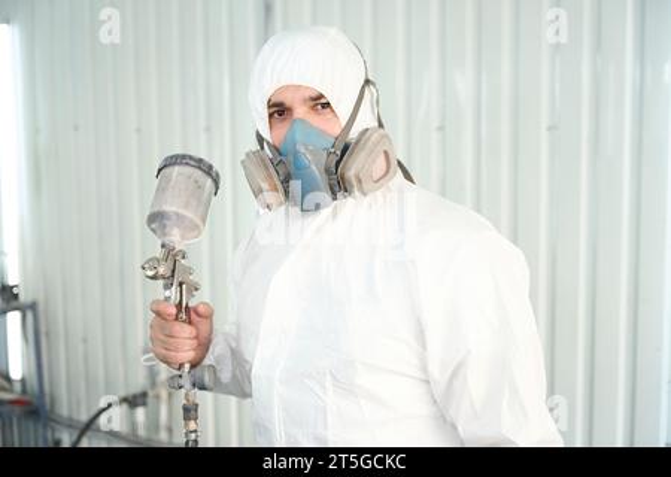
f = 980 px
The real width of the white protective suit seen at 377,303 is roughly 0.61 m.
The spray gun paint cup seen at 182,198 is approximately 0.08 m in width.
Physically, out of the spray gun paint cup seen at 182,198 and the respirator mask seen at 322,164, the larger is the respirator mask.
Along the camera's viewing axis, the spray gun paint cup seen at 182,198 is 1.42 m out.
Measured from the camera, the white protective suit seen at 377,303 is 1.42 m away.
